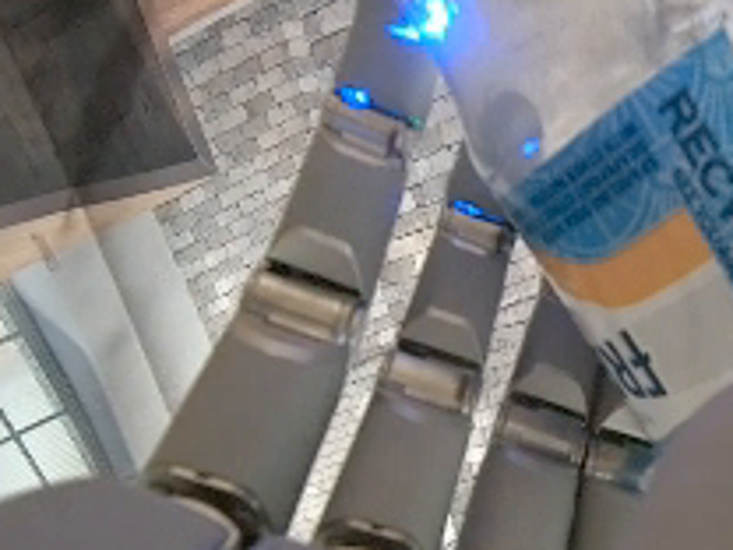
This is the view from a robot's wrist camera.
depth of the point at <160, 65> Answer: 59.2 centimetres
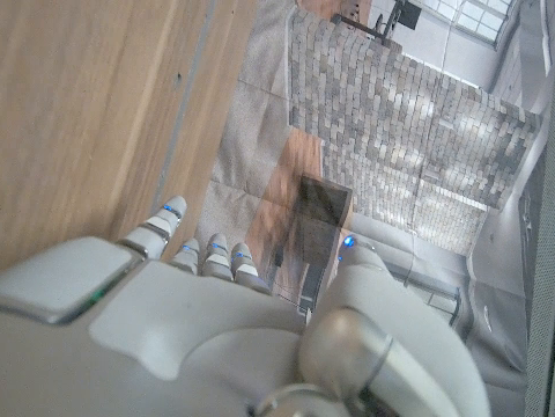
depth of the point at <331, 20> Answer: 64.5 centimetres
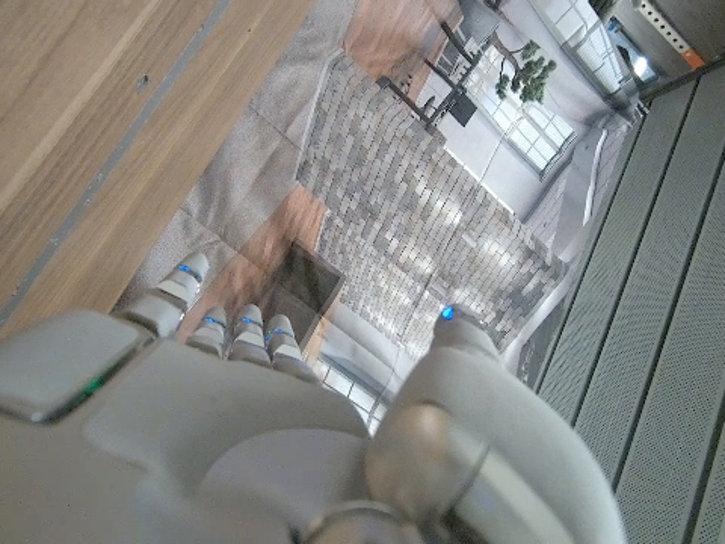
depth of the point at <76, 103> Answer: 20.1 centimetres
